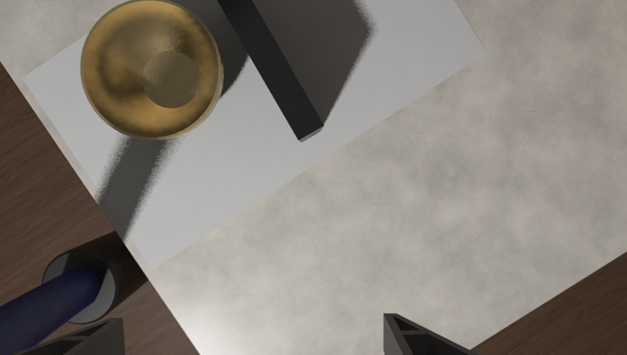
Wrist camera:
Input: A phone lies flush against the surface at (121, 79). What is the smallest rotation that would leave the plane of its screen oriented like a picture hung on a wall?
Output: 43°
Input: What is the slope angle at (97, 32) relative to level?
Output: 86°
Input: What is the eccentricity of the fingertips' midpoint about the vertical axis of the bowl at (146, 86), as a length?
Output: 19.9 centimetres
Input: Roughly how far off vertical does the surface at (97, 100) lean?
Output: 5°
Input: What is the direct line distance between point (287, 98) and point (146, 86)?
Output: 22.9 centimetres
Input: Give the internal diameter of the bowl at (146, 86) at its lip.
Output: 13.8 centimetres
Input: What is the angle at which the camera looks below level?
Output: 86°
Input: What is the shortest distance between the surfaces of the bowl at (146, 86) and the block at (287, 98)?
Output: 2.3 centimetres
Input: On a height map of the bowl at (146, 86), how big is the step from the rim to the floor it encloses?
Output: 6.9 centimetres
